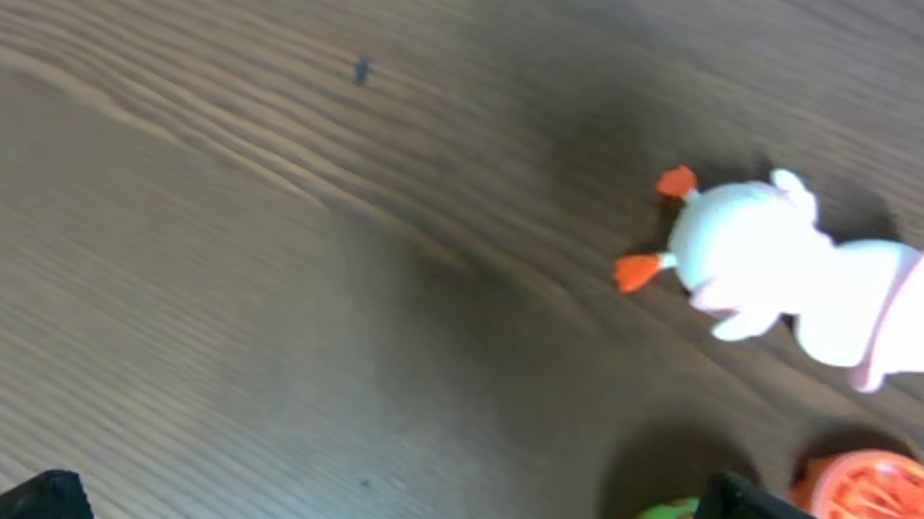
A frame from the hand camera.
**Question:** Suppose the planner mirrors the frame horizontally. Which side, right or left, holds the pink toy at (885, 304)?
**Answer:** Left

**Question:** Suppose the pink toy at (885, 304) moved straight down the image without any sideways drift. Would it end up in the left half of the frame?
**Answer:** No

